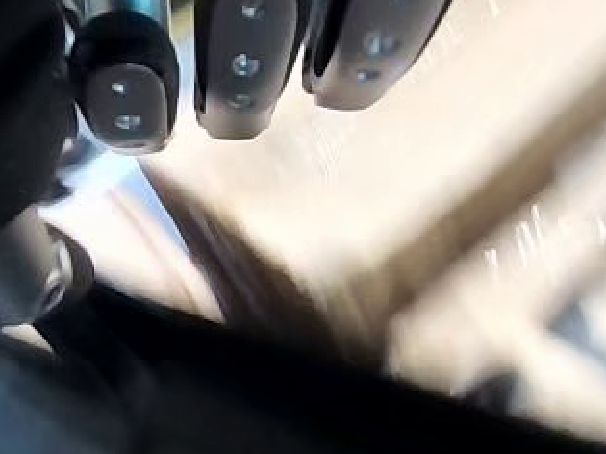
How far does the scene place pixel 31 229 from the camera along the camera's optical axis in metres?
0.082

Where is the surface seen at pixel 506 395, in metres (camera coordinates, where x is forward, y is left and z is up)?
(0.174, -0.052, -0.044)

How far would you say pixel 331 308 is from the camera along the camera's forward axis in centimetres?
17.4

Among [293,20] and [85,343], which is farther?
[85,343]

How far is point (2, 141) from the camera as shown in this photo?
61 mm

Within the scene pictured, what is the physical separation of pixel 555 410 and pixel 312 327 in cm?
6.1

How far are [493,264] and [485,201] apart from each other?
24 millimetres

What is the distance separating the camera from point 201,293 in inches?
7.48

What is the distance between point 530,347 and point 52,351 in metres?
0.129

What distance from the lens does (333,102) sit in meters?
0.097

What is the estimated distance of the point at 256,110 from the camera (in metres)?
0.095

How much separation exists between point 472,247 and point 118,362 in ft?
0.326

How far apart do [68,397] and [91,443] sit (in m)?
0.013

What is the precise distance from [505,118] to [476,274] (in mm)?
59

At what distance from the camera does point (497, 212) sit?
0.177 m

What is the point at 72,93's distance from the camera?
7.2 centimetres

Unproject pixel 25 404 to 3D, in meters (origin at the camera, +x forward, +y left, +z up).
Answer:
(0.148, 0.072, -0.047)

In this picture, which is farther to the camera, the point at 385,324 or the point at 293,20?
the point at 385,324

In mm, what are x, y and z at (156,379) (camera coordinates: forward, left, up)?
(145, 36, -38)

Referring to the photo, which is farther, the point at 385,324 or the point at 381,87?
the point at 385,324

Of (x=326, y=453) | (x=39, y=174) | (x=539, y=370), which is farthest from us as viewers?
(x=539, y=370)

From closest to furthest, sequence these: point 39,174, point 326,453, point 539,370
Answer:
point 39,174
point 326,453
point 539,370

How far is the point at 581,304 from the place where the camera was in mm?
184
